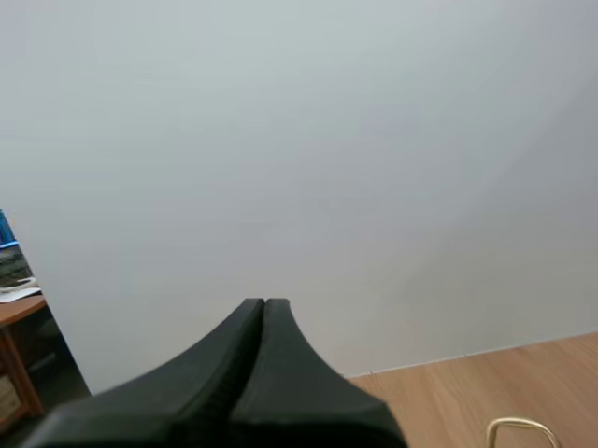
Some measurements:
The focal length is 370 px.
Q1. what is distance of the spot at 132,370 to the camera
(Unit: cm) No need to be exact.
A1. Approximately 57 cm

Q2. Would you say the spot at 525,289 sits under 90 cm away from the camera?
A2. Yes

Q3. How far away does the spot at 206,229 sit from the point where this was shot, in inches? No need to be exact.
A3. Approximately 20 in

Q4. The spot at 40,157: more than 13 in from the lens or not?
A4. Yes

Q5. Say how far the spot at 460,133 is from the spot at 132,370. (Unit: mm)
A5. Approximately 593 mm

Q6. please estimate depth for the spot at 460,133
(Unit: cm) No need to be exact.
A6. Approximately 46 cm

